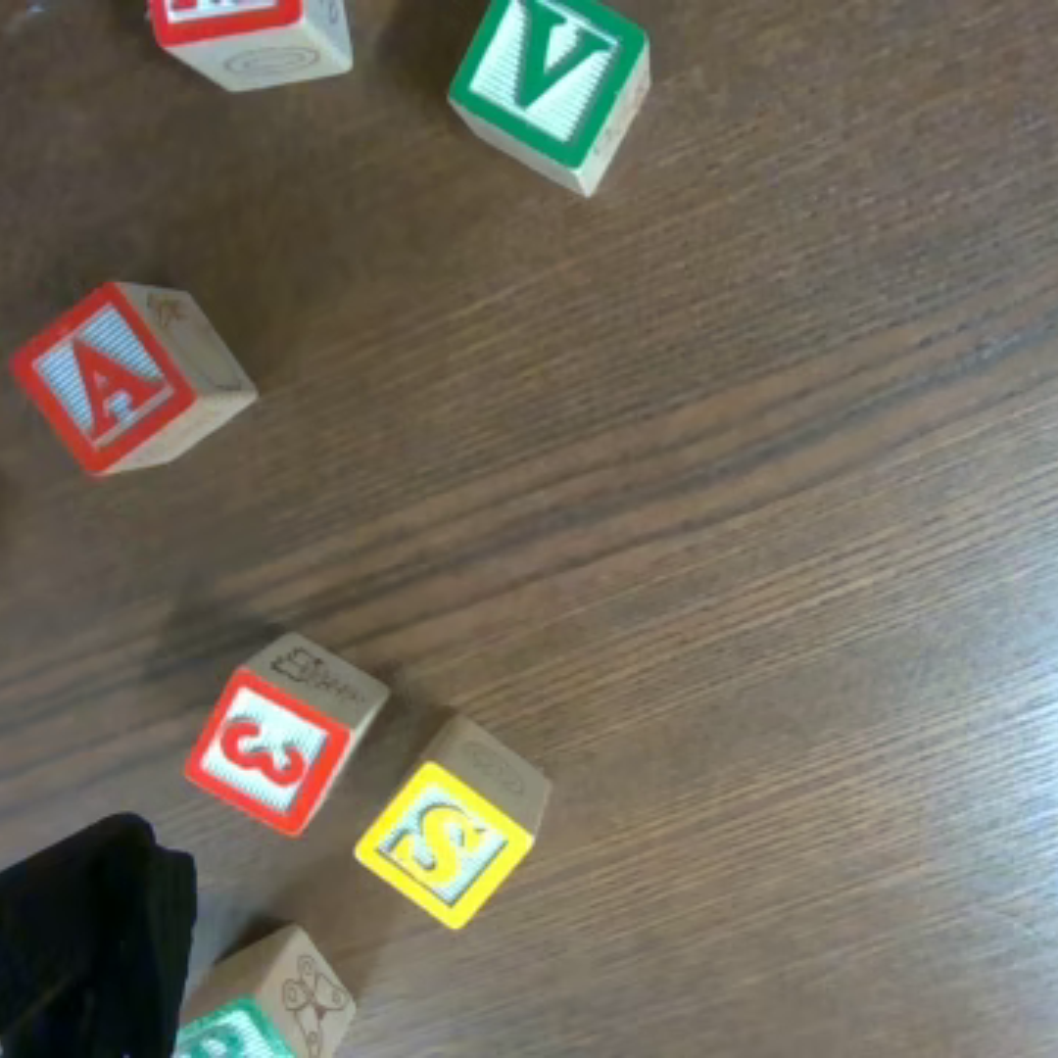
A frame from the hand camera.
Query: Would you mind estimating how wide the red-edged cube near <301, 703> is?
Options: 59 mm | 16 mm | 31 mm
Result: 31 mm
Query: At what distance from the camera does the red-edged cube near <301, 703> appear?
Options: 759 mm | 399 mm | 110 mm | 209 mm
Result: 209 mm
